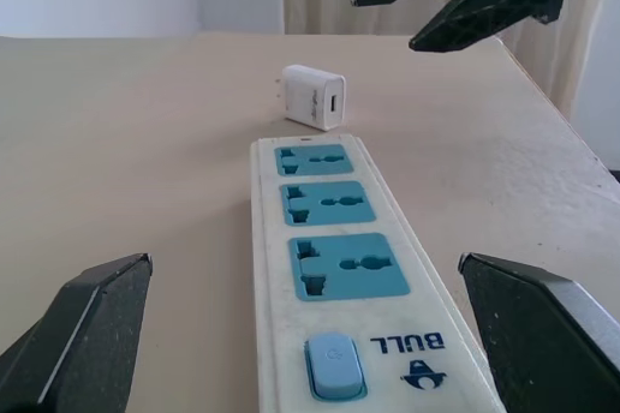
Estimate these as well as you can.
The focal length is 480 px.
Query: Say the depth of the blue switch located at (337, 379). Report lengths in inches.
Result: 4.3 inches
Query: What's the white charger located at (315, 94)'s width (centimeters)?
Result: 4.4 centimeters
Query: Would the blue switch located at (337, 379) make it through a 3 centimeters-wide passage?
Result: yes
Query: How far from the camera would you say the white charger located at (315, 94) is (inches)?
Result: 13.1 inches
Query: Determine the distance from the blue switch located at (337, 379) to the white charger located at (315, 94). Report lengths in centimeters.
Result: 26.0 centimeters
